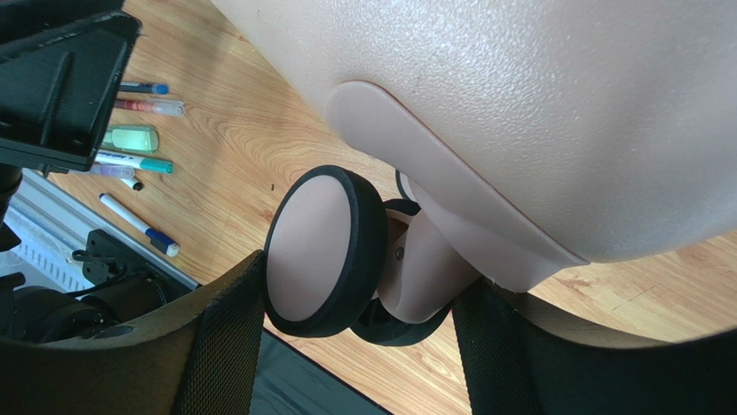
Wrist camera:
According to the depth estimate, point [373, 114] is 3 inches from the camera.
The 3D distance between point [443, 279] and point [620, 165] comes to 2 inches.
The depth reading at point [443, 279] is 4 inches.
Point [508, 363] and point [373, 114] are 2 inches apart.
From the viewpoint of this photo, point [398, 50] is 3 inches away.
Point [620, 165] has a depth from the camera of 3 inches.
